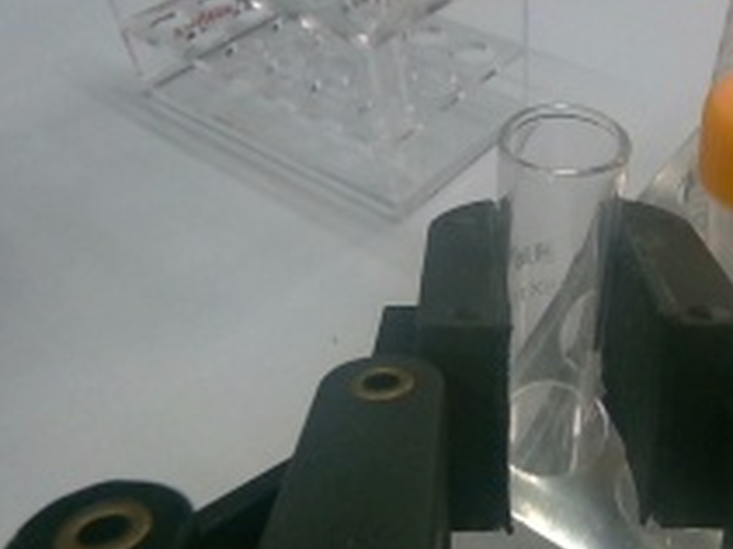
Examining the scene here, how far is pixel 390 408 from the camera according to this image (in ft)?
0.224

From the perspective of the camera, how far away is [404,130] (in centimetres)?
25.8

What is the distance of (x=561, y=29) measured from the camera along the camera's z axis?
359mm

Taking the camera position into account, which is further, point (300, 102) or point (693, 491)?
point (300, 102)

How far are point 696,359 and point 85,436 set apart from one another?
19.4cm

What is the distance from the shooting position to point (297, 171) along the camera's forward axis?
0.995 feet

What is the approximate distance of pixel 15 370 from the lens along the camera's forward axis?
249 millimetres

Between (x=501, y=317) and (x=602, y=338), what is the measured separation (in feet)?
0.078

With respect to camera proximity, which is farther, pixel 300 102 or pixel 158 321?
pixel 300 102

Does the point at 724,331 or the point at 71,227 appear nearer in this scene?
the point at 724,331

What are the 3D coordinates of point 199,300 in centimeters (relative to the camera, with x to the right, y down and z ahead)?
(-5.3, 0.8, 25.9)

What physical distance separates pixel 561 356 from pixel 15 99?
0.339 meters

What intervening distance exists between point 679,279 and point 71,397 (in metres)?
0.202

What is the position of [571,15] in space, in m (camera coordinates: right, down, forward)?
(0.103, -0.130, 0.367)

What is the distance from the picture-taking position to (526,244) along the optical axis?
87 mm

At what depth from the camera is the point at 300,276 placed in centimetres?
26.2

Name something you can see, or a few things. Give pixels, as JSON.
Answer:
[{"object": "open glass tube", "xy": [557, 255]}]

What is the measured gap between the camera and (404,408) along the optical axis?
68mm
